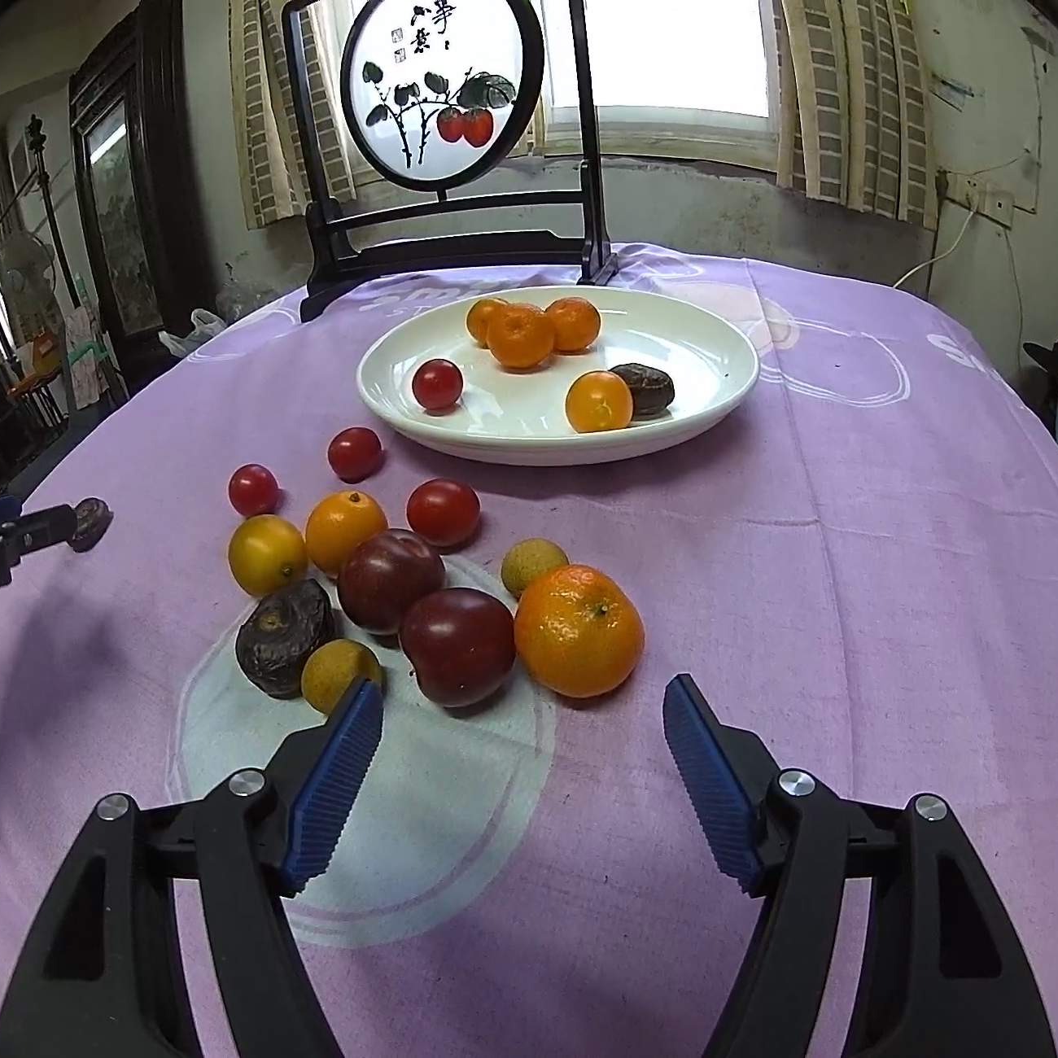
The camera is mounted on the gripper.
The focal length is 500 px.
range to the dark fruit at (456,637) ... 0.152 metres.
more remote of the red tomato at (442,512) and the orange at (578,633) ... The red tomato.
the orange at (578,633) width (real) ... 0.038 metres.
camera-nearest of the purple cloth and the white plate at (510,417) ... The purple cloth.
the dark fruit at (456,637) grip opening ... 0.035 metres.
